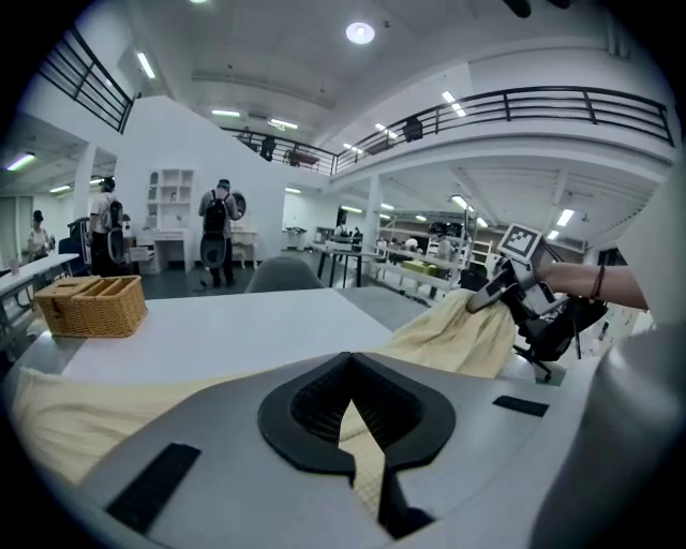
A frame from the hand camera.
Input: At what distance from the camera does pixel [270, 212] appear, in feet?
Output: 10.6
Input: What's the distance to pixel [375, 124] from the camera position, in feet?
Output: 16.3
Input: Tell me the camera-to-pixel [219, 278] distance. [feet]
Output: 7.3
